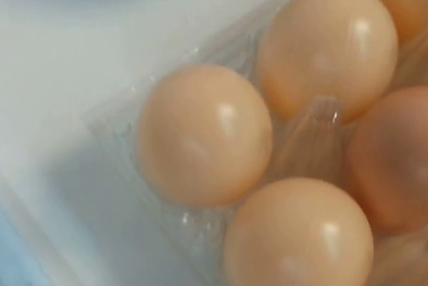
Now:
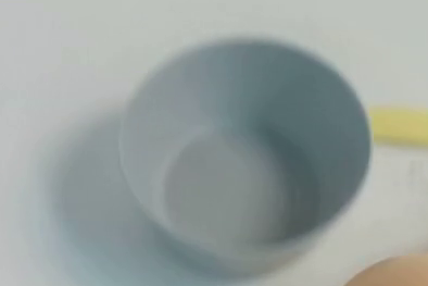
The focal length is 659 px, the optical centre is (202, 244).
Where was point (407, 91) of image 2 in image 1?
out of view
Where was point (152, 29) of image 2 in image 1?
out of view
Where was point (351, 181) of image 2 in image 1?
out of view
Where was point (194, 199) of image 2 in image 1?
out of view
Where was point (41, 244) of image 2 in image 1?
out of view
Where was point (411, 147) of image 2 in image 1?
out of view
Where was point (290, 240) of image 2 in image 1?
out of view
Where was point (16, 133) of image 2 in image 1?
out of view
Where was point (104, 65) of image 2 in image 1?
out of view
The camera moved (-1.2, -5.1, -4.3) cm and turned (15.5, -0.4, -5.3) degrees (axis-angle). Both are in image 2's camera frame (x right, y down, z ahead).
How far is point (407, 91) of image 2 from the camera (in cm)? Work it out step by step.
Same point in image 1: out of view, so can't triangulate
Estimated depth ≈ 41.2 cm
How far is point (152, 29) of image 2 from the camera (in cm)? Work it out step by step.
Same point in image 1: out of view, so can't triangulate
Estimated depth ≈ 45.2 cm
